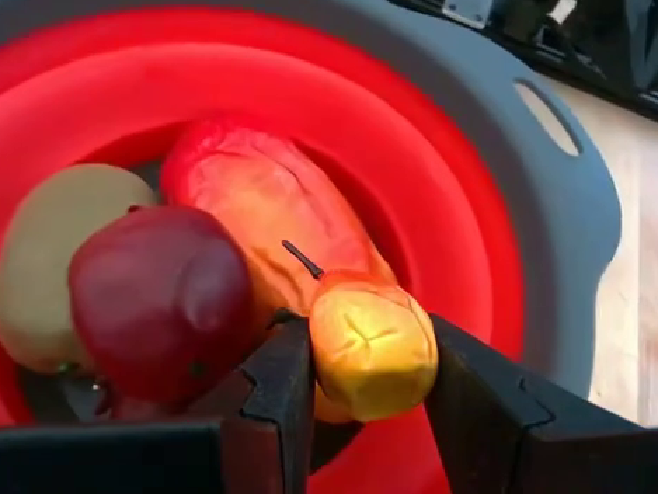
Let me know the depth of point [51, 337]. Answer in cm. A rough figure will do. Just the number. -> 12
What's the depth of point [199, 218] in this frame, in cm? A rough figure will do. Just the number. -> 11
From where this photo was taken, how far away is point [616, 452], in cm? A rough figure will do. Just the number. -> 4
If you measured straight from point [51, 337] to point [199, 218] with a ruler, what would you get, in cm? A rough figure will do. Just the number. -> 5
